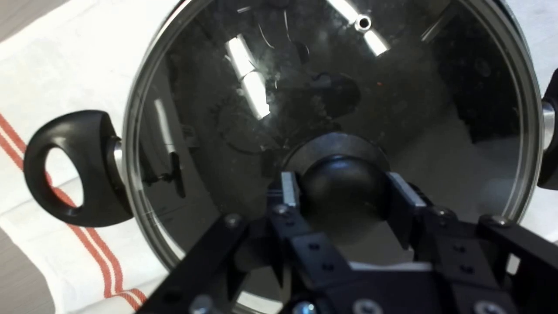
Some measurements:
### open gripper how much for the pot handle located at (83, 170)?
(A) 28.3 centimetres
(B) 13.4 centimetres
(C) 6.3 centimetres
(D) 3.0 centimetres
C

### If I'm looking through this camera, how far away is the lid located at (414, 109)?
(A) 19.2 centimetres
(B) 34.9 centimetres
A

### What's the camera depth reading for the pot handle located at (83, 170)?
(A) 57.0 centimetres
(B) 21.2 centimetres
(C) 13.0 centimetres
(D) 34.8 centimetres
B

